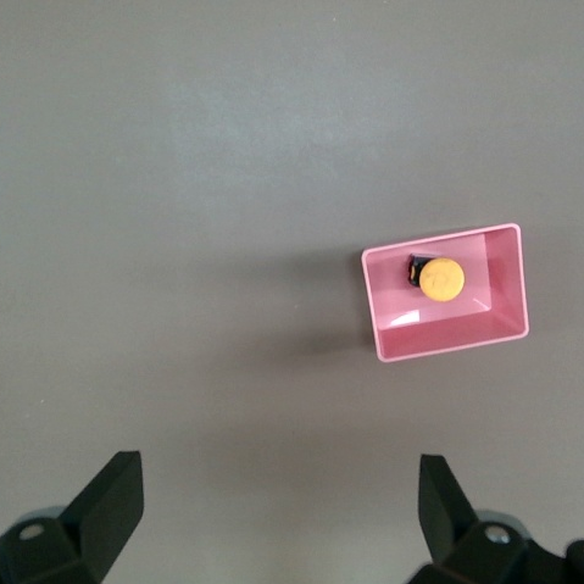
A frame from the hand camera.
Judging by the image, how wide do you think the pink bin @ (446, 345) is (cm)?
15.4
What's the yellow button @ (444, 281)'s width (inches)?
1.6
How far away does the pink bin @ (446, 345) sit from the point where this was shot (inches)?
17.7
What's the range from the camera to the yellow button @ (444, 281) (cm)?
41.5
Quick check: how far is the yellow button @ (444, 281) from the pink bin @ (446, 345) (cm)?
7.1
